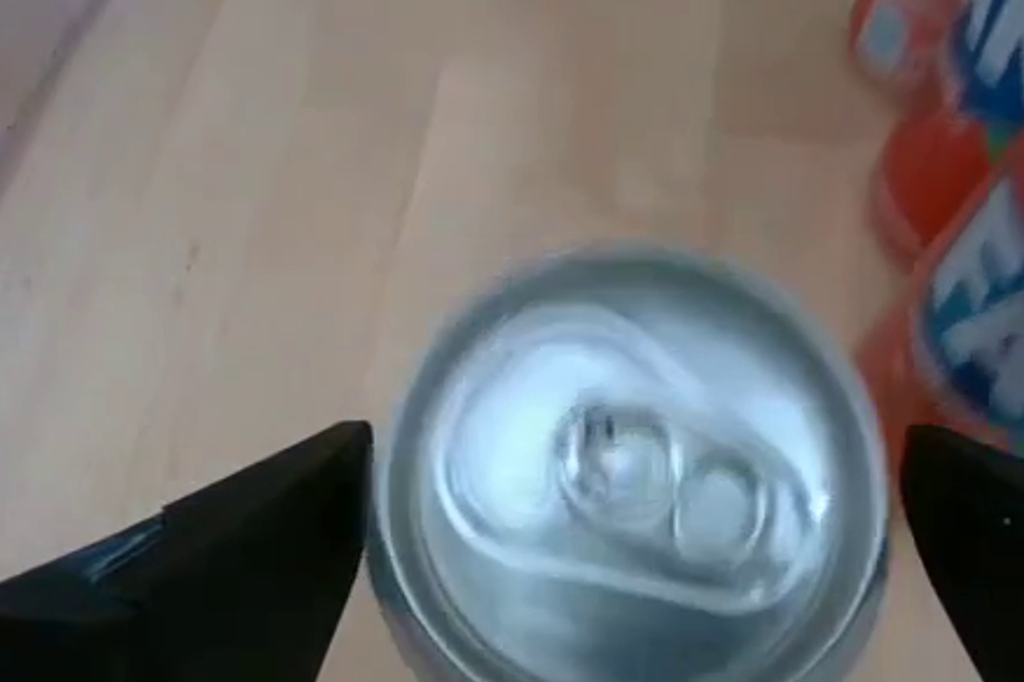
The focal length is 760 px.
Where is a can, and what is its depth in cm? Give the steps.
Pixel: (630, 512)
Opposite edges: (376, 490), (887, 498)
Apparent size = √((887 - 376)² + (498 - 490)²) = 511 px
Physical size ≈ 6.3 cm
Depth = focal length × physical size / apparent size = 760 × 6.3 / 511 = 9.4 cm
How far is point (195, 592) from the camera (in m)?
0.065
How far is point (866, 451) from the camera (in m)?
0.096
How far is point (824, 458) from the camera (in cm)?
9.6
